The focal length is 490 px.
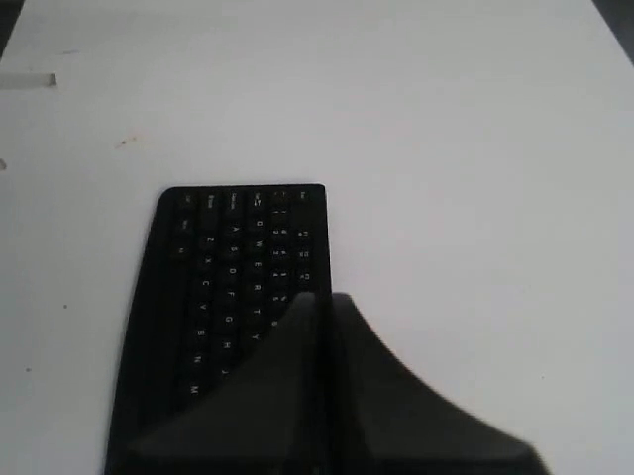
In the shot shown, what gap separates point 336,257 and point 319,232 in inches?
1.06

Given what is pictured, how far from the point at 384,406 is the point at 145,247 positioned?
364 mm

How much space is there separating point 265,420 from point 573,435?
1.159 feet

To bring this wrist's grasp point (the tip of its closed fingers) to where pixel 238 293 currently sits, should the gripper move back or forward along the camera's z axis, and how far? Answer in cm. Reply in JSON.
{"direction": "forward", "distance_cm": 24.0}

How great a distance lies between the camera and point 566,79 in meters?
0.538

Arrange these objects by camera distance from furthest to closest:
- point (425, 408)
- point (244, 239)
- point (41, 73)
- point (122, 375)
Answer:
point (41, 73) → point (244, 239) → point (122, 375) → point (425, 408)

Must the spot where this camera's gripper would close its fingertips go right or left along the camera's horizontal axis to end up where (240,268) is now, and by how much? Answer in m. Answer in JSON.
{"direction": "left", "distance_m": 0.060}

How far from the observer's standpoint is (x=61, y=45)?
1.720 feet

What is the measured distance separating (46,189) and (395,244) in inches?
11.97

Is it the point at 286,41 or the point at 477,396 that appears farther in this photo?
the point at 286,41

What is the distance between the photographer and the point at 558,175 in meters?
0.462

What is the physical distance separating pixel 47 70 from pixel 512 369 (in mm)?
513

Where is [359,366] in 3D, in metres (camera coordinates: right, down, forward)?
(0.007, 0.025, 0.081)

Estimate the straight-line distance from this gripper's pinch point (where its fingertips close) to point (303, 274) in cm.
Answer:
24.9

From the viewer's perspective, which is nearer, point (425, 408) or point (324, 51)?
point (425, 408)

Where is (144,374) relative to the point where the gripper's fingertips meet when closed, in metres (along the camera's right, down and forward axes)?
(-0.117, 0.071, 0.208)

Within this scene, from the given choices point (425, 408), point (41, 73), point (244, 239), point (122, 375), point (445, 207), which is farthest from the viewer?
point (41, 73)

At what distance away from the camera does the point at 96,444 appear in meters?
0.320

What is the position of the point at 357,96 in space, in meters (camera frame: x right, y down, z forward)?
(0.042, -0.126, 0.507)

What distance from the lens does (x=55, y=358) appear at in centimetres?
34.8

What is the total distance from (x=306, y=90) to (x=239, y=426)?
1.561 ft

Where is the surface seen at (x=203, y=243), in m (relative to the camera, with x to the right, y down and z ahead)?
(-0.088, 0.021, 0.382)

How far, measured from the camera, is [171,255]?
37.6 centimetres

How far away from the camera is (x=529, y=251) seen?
1.364 ft

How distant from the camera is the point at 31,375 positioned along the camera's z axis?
0.341 meters

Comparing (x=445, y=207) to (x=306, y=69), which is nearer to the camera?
(x=445, y=207)

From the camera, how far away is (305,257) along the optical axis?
377mm
